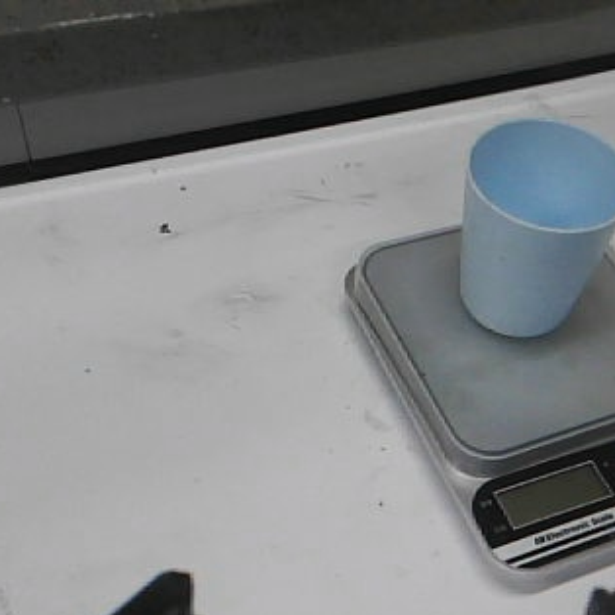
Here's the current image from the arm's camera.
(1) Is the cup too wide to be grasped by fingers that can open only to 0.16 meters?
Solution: Nope.
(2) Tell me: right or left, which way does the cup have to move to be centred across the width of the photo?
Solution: Left.
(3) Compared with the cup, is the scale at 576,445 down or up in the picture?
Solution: Down.
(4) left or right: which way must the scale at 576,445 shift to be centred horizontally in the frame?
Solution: Left.
